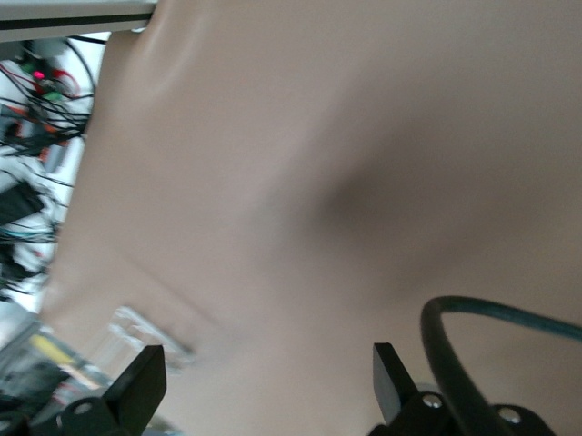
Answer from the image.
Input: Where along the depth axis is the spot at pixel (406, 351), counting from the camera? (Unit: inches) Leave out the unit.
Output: 24.1
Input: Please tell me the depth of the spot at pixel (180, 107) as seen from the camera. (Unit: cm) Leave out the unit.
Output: 51.7
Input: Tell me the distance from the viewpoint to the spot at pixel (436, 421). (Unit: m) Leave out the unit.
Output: 0.097
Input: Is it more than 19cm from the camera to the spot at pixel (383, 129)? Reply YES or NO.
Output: YES.
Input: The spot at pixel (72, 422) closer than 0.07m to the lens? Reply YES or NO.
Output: NO.
